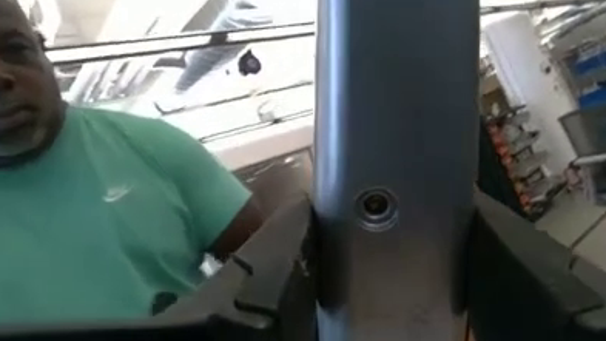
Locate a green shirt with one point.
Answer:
(59, 230)

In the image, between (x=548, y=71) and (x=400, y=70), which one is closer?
(x=400, y=70)

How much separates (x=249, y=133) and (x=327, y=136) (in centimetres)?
580.4

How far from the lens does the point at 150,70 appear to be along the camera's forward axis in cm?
440.0

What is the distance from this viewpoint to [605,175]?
3548mm

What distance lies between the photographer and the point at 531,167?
5361mm

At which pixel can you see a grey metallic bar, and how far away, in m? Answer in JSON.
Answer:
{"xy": [395, 91], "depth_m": 0.088}

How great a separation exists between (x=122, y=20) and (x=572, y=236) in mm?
3941

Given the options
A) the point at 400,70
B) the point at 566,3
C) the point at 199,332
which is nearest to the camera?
the point at 199,332

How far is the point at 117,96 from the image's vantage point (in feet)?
15.187

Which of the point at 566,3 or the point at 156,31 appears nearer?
the point at 156,31

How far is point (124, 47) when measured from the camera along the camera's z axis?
3010 millimetres

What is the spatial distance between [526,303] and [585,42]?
6.208 meters

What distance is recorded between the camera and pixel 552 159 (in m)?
5.294

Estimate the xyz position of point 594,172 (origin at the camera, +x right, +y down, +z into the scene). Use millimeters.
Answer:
(2199, 16, 3572)

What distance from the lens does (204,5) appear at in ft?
11.311

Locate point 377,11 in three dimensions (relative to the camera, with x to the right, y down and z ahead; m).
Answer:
(0.013, -0.028, 0.084)

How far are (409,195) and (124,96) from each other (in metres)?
4.923

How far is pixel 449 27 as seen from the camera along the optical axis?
84mm
